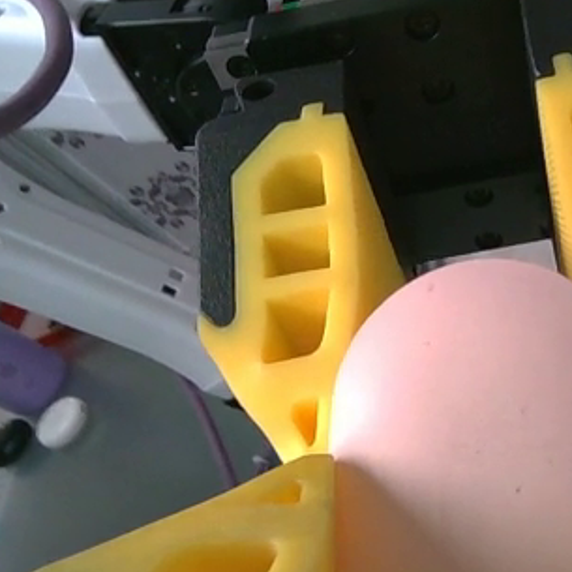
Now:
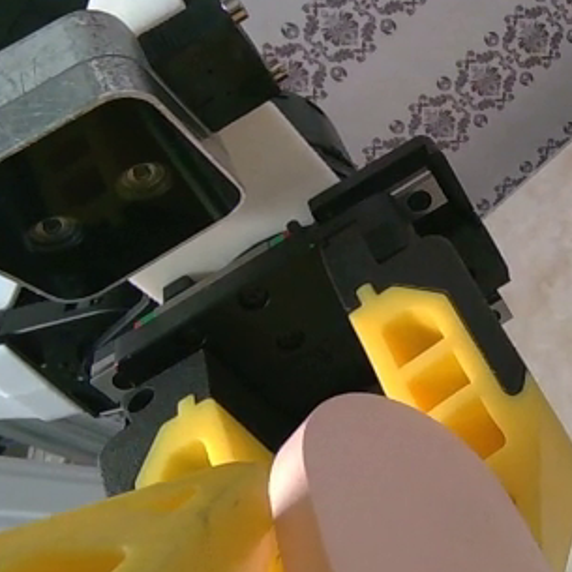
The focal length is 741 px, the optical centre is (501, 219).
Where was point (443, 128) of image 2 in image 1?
hidden
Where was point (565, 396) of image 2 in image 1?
out of view
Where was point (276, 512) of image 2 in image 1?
moved
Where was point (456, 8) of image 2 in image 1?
out of view
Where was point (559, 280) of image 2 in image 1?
out of view
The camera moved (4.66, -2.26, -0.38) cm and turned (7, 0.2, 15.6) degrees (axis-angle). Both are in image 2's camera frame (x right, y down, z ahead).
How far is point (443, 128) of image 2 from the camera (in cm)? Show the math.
In image 1: hidden, so can't triangulate
Estimated depth ≈ 71.4 cm
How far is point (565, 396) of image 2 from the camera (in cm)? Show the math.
In image 1: out of view, so can't triangulate
Estimated depth ≈ 53.3 cm
